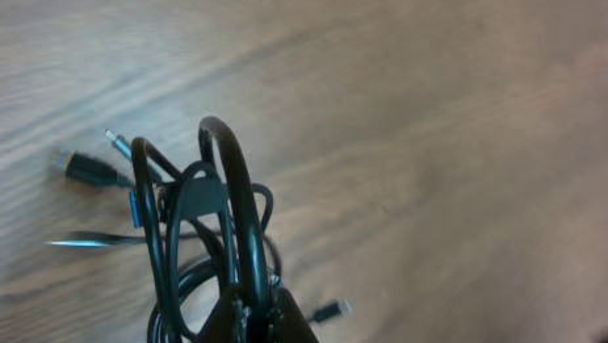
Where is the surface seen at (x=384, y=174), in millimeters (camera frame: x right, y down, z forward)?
(76, 2, 424)

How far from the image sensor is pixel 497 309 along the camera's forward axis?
475mm

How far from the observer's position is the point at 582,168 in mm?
551

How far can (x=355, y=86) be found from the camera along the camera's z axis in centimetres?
41.6

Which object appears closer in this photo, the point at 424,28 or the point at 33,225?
the point at 33,225

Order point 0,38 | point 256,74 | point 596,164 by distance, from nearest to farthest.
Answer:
point 0,38 → point 256,74 → point 596,164

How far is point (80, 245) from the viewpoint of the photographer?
30.3cm

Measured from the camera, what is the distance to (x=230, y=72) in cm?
36.2

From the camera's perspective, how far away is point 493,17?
1.655 feet

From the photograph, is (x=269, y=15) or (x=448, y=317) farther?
(x=448, y=317)

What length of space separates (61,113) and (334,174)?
235 millimetres

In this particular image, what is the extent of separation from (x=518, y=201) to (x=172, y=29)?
40.9 centimetres

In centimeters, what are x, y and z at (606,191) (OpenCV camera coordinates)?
(37.4, 2.4, 56.5)

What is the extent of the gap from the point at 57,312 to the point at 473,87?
0.45 m

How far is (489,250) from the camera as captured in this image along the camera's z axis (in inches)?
18.72

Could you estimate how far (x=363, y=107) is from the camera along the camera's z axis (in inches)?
16.47

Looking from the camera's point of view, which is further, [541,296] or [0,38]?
[541,296]

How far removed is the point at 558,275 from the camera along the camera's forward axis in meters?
0.52

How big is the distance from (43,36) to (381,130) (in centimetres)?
30.5

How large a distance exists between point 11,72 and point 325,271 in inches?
11.78

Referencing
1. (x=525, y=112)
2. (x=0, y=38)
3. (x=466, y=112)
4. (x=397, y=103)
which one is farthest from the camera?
(x=525, y=112)

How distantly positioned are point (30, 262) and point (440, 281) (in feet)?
1.21

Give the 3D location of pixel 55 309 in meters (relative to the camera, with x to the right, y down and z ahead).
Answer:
(-0.178, 0.099, 0.293)
